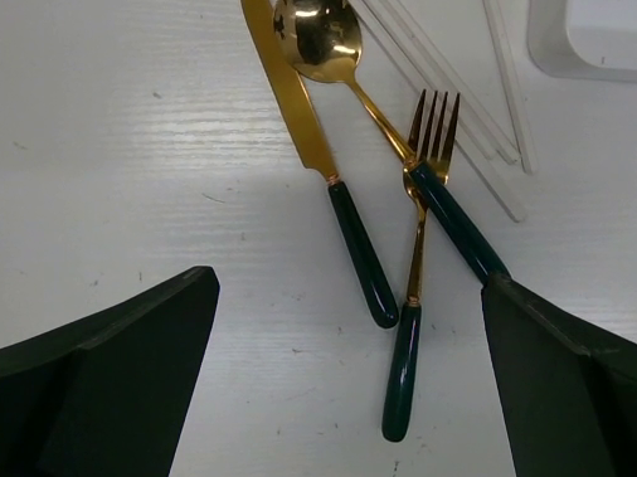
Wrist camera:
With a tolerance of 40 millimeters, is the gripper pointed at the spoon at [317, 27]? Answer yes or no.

yes

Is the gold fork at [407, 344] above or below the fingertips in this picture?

below

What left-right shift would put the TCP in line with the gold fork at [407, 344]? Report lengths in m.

right: 0.028 meters

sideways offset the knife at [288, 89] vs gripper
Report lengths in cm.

left: 3.3 centimeters

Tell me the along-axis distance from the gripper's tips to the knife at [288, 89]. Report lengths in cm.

12.3 centimeters

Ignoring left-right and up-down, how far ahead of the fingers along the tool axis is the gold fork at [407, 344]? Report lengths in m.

0.038 meters

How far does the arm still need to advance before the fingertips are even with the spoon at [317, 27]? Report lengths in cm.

13.4 centimeters

